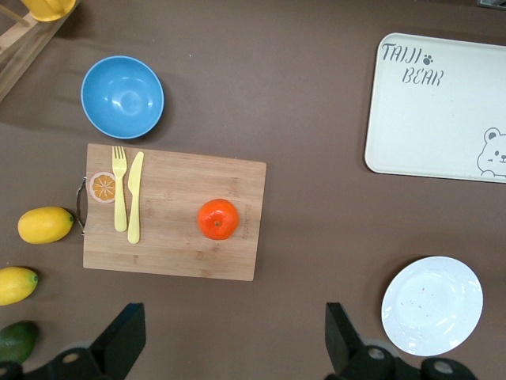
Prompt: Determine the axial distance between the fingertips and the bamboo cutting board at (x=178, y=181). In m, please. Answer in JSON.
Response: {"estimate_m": 0.423}

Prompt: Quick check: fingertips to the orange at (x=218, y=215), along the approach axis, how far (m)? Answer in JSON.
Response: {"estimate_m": 0.375}

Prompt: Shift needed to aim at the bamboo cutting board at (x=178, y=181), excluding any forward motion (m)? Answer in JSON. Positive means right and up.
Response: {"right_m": -0.137, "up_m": 0.047}

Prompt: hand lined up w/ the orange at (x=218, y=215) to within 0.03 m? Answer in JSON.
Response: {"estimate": false}

